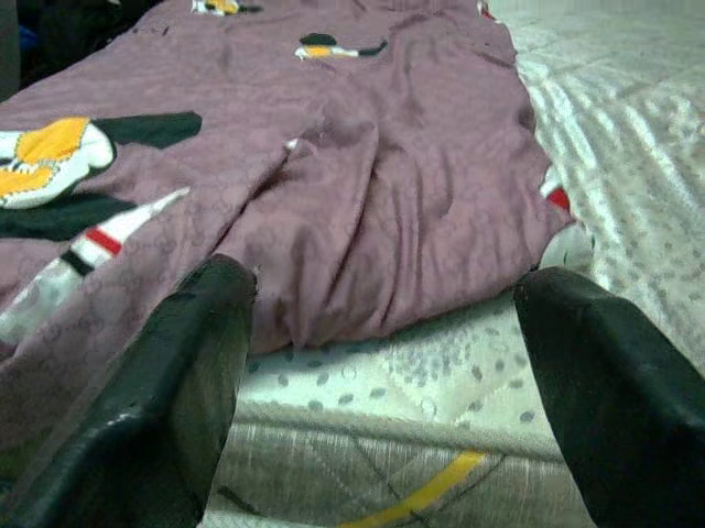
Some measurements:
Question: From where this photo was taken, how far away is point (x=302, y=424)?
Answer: Around 23.6 cm

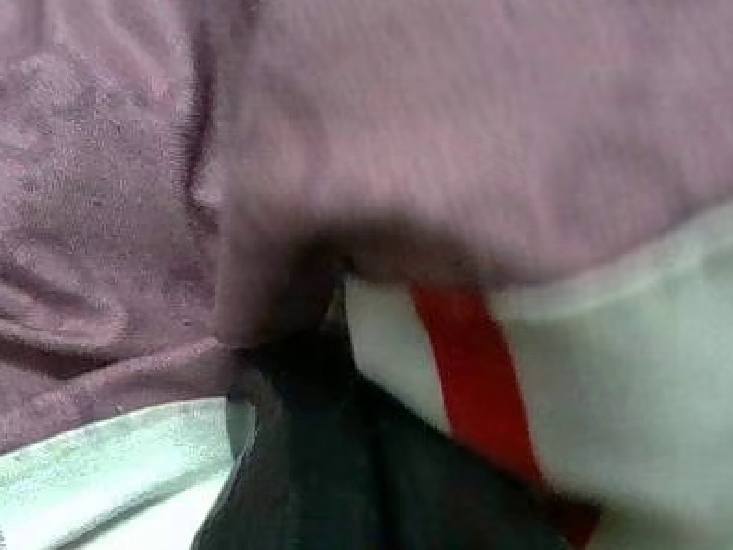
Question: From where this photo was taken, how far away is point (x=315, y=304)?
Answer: Around 7.7 cm

